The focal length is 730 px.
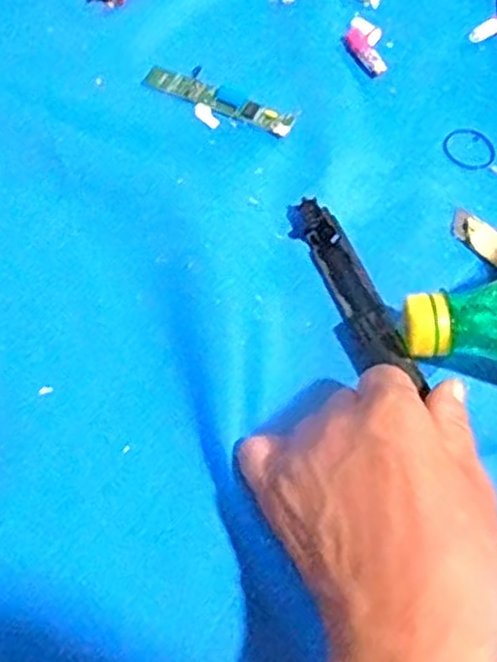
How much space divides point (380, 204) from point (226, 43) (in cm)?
14.7

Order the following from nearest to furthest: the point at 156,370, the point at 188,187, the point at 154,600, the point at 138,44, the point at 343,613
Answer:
the point at 343,613 → the point at 154,600 → the point at 156,370 → the point at 188,187 → the point at 138,44

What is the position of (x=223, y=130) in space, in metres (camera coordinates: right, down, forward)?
(-0.015, -0.117, 0.418)

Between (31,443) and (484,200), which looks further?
(484,200)

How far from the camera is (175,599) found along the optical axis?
12.54 inches

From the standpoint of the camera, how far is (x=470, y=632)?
24.5 centimetres

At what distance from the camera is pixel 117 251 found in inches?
14.95

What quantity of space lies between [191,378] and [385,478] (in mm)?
115

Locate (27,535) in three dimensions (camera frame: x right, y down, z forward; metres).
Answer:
(-0.098, 0.090, 0.326)

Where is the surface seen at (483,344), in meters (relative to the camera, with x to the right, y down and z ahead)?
(0.113, 0.006, 0.359)

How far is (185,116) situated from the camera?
1.389ft

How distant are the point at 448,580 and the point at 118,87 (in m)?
0.326

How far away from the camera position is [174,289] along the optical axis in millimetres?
369

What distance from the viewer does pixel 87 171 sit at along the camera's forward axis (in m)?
0.401

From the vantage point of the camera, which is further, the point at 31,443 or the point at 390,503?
the point at 31,443

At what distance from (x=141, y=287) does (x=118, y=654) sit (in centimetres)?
16.8

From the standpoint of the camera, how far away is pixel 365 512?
270 mm

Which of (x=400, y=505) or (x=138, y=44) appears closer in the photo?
(x=400, y=505)

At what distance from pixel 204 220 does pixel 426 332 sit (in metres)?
0.131

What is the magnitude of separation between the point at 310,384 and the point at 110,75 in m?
0.229

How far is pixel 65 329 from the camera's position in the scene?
1.192 ft

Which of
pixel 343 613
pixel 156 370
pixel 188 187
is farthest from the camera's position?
pixel 188 187

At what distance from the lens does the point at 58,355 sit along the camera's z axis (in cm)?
35.8
